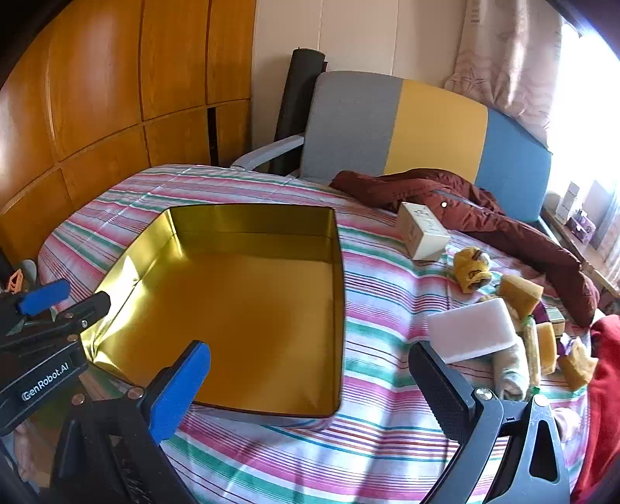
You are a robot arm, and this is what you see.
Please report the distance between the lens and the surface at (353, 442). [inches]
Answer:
about 6.3 inches
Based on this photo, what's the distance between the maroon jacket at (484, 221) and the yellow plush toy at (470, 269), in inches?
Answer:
about 7.7 inches
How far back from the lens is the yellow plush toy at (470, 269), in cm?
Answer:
about 28.3 centimetres
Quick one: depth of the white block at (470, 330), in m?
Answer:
about 0.200 metres
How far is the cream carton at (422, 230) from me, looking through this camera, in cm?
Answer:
about 31.1 centimetres
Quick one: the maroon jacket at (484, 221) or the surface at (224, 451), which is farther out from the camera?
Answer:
the maroon jacket at (484, 221)
